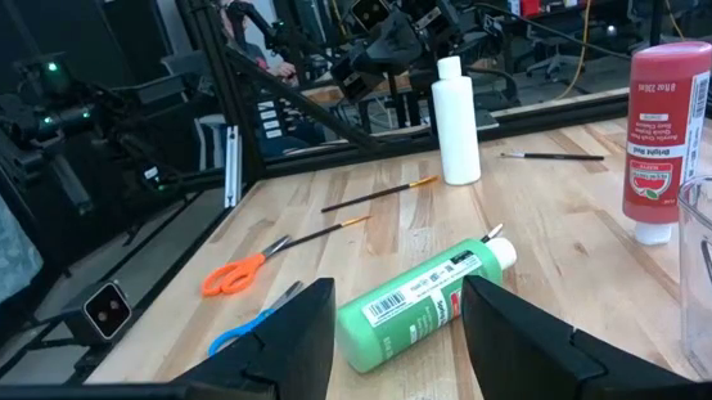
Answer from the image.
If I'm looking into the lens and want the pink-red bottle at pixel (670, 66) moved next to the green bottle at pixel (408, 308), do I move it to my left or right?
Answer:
right
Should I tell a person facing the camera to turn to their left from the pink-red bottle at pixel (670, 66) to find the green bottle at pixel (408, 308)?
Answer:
no
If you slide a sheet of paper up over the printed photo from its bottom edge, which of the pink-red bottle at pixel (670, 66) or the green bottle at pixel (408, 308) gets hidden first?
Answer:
the green bottle
